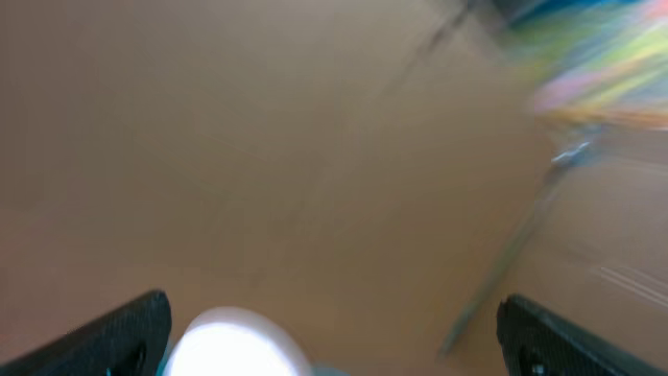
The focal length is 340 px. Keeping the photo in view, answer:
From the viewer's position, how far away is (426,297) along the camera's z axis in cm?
92.4

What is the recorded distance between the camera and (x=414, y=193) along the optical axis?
0.812 metres

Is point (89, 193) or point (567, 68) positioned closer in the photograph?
point (89, 193)

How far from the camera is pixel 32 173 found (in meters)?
0.491

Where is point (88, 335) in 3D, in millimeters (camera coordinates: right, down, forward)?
(-48, 29, 66)

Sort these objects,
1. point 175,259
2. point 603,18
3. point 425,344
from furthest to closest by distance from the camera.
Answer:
point 425,344, point 603,18, point 175,259

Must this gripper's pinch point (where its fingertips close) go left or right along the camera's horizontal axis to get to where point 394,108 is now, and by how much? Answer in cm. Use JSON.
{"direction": "right", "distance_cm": 12.6}

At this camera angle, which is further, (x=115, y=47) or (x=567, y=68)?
(x=567, y=68)

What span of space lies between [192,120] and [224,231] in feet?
0.689

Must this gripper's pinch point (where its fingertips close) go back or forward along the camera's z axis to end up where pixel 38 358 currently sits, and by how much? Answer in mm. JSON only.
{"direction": "back", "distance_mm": 37}

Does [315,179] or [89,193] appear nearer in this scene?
[89,193]

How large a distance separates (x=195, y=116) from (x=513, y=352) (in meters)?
0.580

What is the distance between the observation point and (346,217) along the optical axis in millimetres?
752

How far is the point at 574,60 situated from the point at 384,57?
494 millimetres

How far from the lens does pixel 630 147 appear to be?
0.726 m

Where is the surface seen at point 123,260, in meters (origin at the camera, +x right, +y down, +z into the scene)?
(-0.361, 0.122, 0.574)

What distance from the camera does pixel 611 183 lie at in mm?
748

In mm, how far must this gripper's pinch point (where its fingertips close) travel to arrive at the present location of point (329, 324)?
749

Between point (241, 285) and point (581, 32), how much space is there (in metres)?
0.966

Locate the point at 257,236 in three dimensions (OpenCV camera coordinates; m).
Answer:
(-0.155, 0.094, 0.672)

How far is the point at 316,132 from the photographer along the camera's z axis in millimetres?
669

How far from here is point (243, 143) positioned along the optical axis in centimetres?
61.5

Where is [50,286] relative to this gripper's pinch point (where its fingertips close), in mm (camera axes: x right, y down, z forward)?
(-369, 93, 340)

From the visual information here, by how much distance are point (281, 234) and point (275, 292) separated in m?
0.132

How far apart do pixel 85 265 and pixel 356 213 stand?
500 millimetres

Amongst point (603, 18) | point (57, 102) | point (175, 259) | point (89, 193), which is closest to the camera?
point (57, 102)

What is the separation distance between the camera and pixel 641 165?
0.707 m
